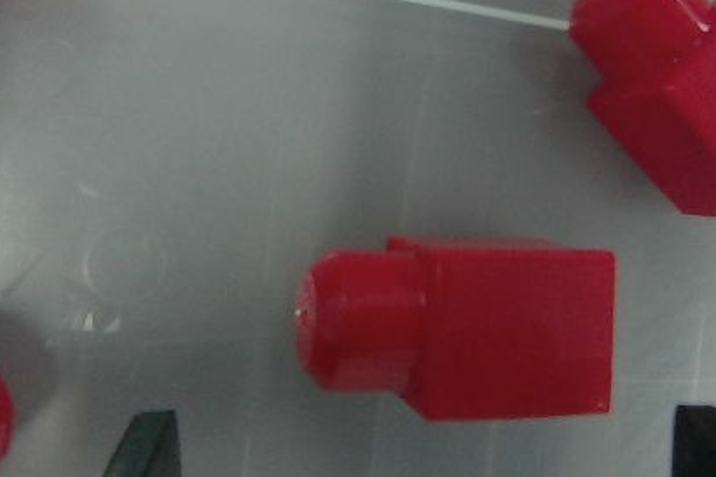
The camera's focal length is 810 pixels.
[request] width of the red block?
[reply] The red block: about 31 mm.
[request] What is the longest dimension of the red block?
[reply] close to 60 mm
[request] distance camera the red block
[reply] It's about 145 mm away.
